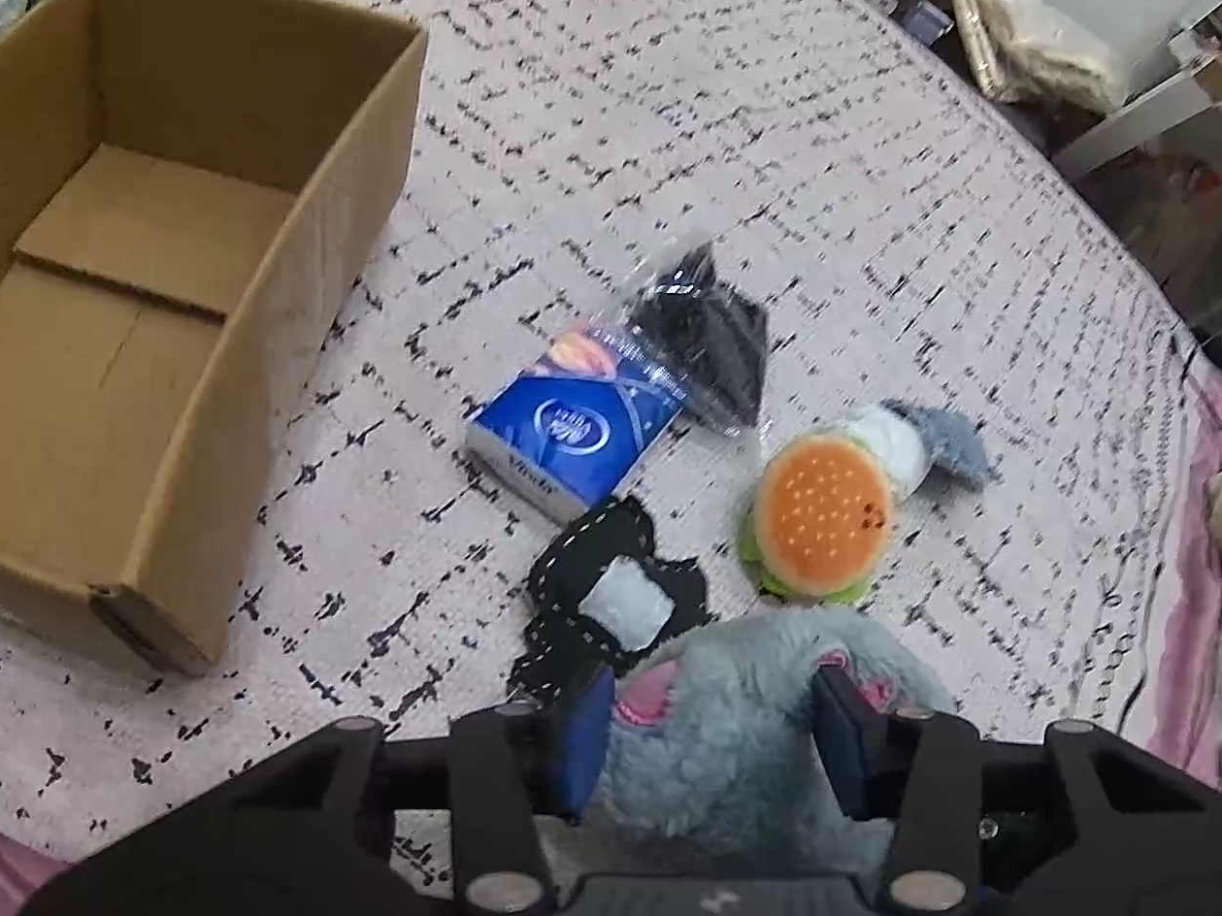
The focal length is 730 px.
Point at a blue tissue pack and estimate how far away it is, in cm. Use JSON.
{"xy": [570, 428], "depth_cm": 22.8}
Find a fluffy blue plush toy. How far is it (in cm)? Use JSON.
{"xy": [710, 761], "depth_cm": 13.7}
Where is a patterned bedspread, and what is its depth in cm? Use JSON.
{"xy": [635, 73], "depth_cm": 35.4}
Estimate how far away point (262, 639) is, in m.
0.179
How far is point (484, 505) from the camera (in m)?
0.229
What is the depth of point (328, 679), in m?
0.184
